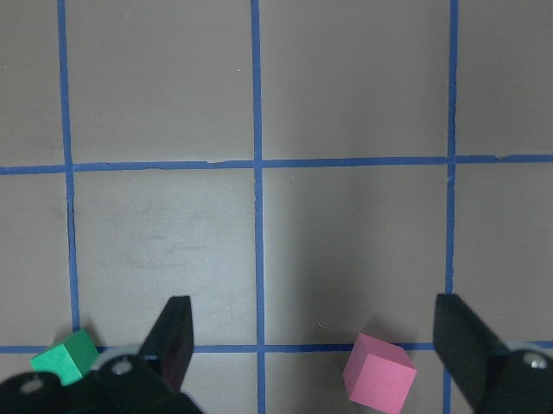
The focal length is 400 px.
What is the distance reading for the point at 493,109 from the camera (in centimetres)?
49.5

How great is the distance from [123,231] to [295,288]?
0.23m

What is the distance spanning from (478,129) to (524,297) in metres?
0.22

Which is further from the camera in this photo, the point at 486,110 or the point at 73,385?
the point at 486,110

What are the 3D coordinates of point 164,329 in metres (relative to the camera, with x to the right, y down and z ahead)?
(-0.035, 0.037, 0.119)

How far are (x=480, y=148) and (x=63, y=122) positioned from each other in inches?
20.47

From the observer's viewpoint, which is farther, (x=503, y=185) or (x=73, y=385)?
(x=503, y=185)

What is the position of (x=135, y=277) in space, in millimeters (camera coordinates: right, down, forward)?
(-190, 92, 518)

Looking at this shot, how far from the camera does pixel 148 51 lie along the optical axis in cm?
49.5

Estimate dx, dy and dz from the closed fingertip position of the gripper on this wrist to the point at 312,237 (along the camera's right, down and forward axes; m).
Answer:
(0.025, 0.002, 0.352)

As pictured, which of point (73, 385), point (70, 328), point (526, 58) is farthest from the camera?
point (70, 328)

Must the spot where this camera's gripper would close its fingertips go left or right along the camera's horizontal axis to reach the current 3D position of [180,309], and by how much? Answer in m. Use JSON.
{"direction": "left", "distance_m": 0.045}

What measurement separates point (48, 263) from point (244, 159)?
0.29 metres

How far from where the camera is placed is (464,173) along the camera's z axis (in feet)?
1.65

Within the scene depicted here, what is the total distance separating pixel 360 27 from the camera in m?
0.49

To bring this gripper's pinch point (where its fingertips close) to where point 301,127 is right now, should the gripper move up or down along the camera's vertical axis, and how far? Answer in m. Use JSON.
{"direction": "up", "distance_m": 0.136}

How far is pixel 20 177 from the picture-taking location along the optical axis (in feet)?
1.67

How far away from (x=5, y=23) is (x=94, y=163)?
20.2 cm

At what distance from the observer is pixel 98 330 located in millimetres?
524

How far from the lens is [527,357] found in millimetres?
100

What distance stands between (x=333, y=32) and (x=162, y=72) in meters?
0.21

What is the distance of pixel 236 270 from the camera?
20.29 inches

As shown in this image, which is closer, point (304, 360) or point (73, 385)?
point (73, 385)

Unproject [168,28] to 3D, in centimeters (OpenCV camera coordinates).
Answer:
(-14.0, -21.7, 49.3)

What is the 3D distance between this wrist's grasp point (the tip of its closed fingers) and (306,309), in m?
0.37

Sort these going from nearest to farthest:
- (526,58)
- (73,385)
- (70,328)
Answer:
(73,385)
(526,58)
(70,328)

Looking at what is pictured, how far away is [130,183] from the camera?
1.669 ft
